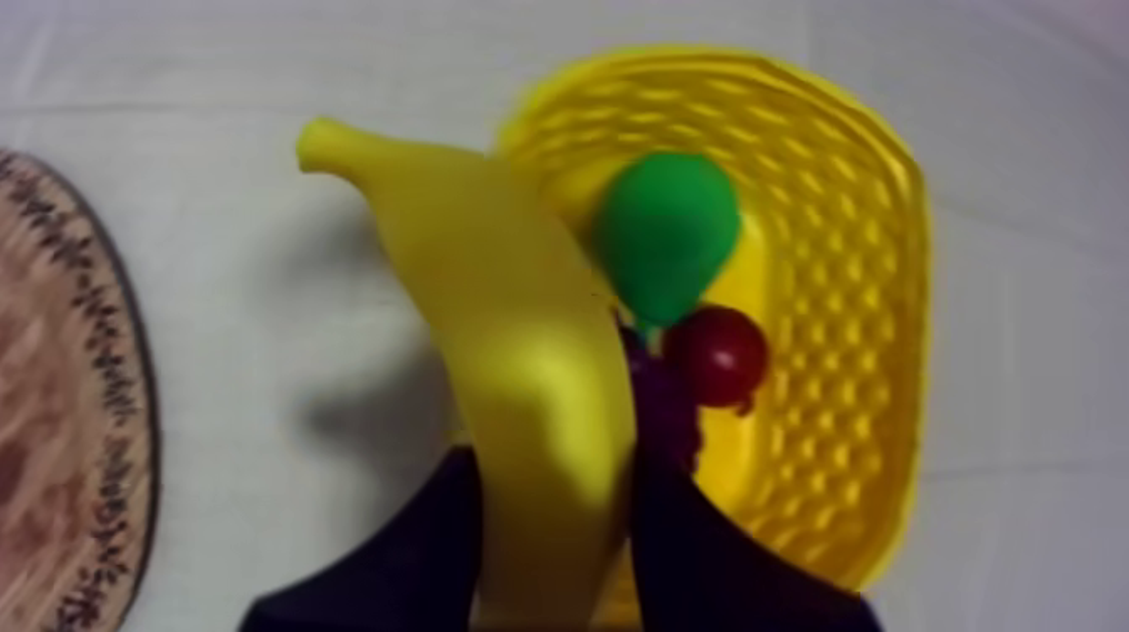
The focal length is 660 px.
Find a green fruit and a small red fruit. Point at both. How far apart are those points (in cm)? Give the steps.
Green fruit: at (667, 217), depth ≈ 26.1 cm
Small red fruit: at (714, 345), depth ≈ 28.0 cm
Offset across the image ≈ 5.7 cm
Depth offset = 28.0 - 26.1 = 1.9 cm
Distance = sqrt(offset across the image^2 + depth offset^2) = sqrt(5.7^2 + 1.9^2) = 6.0 cm
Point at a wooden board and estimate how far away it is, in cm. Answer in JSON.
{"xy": [76, 375], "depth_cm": 24.8}
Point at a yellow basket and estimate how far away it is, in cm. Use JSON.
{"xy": [805, 473], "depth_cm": 29.0}
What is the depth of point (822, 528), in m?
0.262
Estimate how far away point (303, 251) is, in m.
0.283
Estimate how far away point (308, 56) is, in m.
0.287
